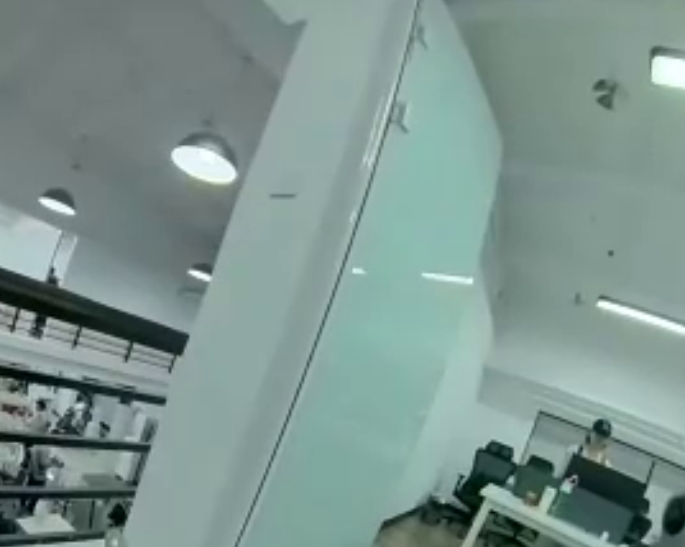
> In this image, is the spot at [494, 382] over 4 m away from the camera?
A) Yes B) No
A)
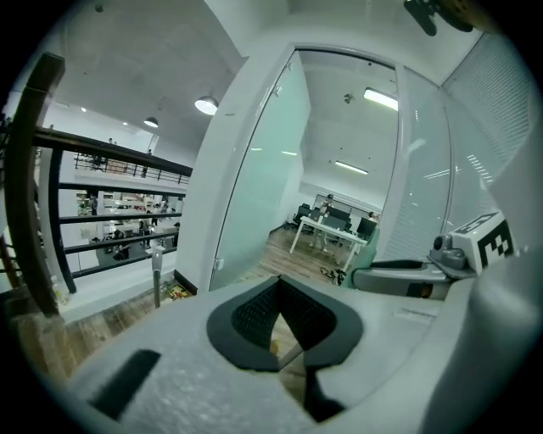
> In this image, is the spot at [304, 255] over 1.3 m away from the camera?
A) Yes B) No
A)
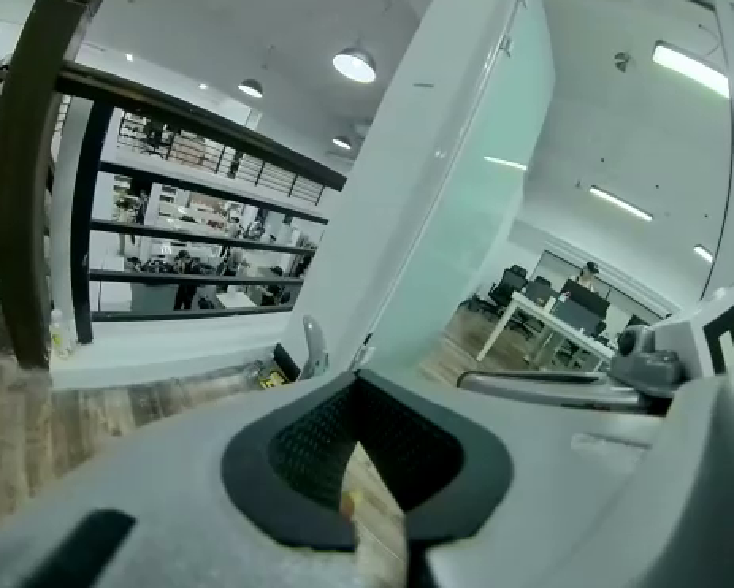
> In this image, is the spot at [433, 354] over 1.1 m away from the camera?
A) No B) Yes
B)
